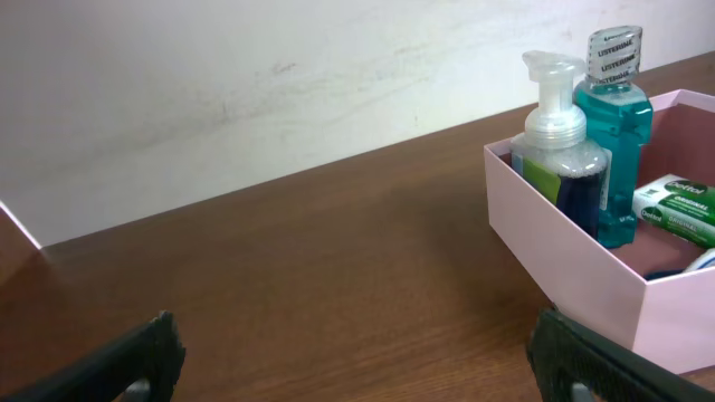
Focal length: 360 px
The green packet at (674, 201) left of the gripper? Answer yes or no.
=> no
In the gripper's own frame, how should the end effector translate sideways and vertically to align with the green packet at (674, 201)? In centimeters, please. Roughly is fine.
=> right: 27cm; down: 6cm
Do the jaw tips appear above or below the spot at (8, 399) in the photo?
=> above
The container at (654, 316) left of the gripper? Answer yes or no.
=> no
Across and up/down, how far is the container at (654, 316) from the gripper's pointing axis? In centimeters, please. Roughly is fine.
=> right: 15cm; down: 6cm
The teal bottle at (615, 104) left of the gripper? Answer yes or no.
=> no
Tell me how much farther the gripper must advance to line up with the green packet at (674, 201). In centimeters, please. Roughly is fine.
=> 20cm
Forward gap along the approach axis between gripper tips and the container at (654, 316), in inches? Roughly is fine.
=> 3in
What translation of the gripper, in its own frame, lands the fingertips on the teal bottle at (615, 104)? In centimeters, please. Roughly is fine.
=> right: 18cm; up: 2cm; forward: 19cm
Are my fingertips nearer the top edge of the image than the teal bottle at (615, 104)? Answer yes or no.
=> no
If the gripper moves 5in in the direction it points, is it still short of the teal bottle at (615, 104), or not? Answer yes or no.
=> yes
